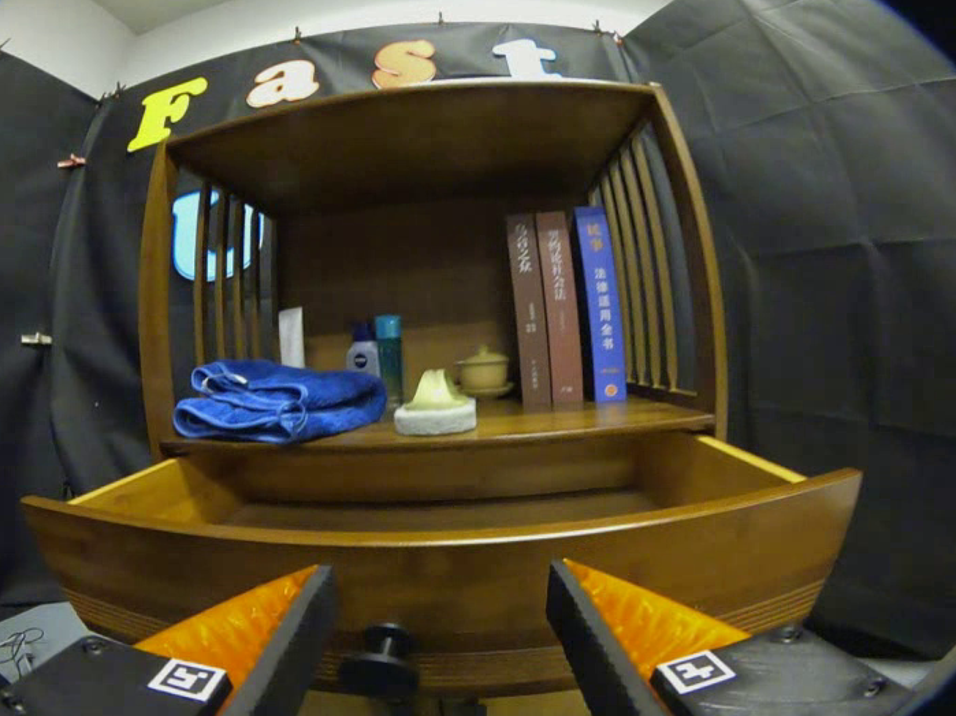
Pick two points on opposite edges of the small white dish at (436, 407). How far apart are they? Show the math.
True size ≈ 6.4 cm
Edges: (405, 403), (476, 403)
Apparent size = 476 − 405 = 71 px
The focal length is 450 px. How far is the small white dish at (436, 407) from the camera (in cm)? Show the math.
Depth = focal length × true size / apparent size = 450 × 6.4 / 71 = 40.6 cm
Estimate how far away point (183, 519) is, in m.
0.365
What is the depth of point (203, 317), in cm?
47.2
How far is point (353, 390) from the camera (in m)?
0.463
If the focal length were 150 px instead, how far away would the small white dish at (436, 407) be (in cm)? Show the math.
Depth = focal length × true size / apparent size = 150 × 6.4 / 71 = 13.5 cm
